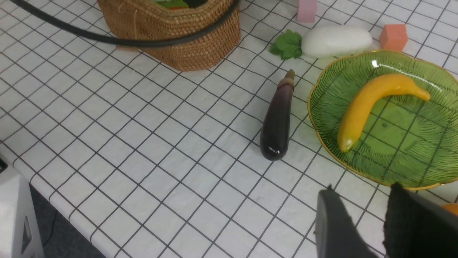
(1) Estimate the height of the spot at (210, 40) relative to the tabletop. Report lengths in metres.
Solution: 0.07
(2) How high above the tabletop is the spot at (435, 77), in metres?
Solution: 0.03
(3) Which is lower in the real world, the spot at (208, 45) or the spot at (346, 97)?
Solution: spot at (346, 97)
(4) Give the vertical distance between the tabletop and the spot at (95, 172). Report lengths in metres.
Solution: 0.00
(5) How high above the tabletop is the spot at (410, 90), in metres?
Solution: 0.03
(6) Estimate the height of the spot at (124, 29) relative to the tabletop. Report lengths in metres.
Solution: 0.04
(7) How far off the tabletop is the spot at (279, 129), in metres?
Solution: 0.04
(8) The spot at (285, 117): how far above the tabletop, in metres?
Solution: 0.03
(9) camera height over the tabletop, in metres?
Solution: 0.45
